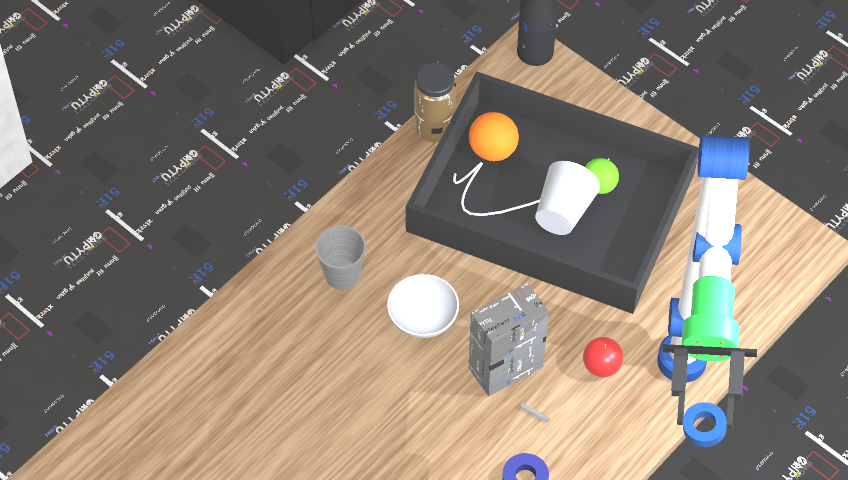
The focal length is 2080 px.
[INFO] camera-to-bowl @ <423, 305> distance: 3.36 m
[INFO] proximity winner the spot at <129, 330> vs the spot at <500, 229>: the spot at <500, 229>
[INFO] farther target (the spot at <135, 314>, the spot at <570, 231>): the spot at <135, 314>
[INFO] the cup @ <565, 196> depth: 3.38 m
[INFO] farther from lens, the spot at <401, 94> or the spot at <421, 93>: the spot at <401, 94>
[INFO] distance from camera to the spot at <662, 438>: 3.24 m
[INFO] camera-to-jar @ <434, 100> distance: 3.44 m
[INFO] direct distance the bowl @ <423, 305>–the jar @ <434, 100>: 0.34 m
